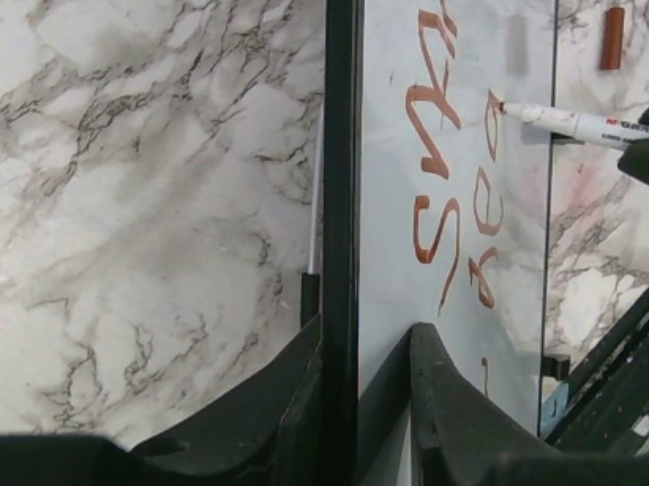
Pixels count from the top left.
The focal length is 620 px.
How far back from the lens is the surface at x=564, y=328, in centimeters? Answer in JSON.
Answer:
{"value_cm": 40.6}
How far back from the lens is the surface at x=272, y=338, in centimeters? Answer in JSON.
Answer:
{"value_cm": 34.4}
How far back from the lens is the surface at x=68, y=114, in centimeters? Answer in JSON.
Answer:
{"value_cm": 30.9}
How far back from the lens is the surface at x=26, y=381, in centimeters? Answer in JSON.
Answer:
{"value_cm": 31.1}
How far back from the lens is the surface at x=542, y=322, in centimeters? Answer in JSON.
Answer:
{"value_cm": 35.7}
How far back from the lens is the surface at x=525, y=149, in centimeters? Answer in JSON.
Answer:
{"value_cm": 28.2}
